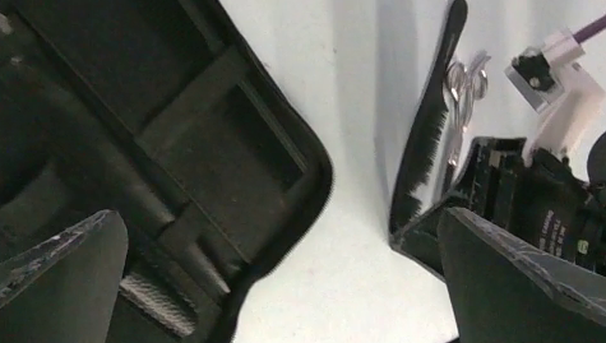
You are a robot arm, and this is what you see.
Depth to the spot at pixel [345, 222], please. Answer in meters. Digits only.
0.401
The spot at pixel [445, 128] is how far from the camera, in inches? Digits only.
18.2
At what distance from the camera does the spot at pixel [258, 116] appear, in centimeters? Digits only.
33.4
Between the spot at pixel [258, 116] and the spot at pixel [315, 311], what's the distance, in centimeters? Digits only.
14.7
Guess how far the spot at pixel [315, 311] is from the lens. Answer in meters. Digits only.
0.389
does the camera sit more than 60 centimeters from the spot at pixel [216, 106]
no
